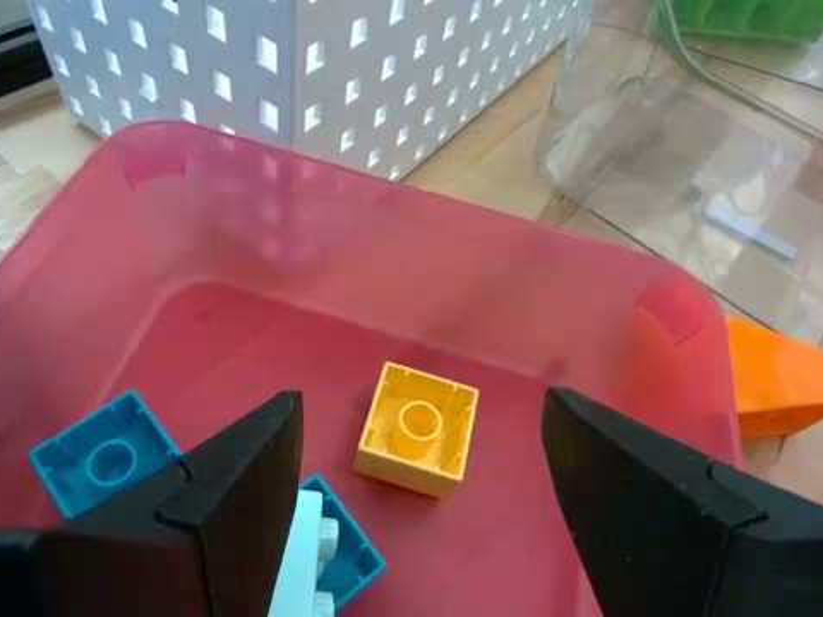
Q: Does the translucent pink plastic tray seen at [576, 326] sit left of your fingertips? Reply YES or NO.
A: NO
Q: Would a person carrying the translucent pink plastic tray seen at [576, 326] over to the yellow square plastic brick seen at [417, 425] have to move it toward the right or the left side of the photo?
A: Left
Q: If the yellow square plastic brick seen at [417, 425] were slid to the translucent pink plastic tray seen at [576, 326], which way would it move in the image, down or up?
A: Up
